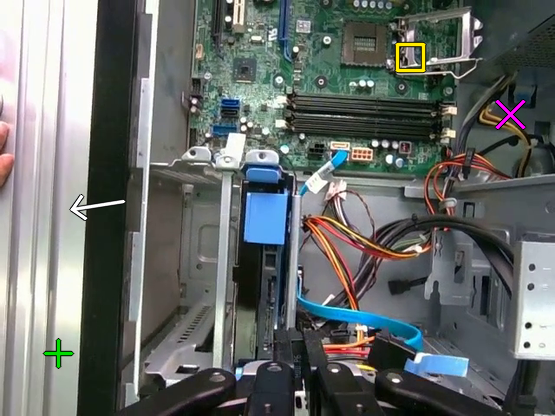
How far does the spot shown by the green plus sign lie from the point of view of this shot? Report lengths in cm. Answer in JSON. {"value_cm": 34.3}
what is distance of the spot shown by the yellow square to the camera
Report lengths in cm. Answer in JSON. {"value_cm": 31.4}
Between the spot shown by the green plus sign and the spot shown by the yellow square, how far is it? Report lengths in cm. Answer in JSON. {"value_cm": 44.9}
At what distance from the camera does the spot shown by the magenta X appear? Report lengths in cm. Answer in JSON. {"value_cm": 33.1}
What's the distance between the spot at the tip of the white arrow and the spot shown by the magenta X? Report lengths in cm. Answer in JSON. {"value_cm": 44.2}
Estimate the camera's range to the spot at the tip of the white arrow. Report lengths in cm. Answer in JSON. {"value_cm": 34.0}
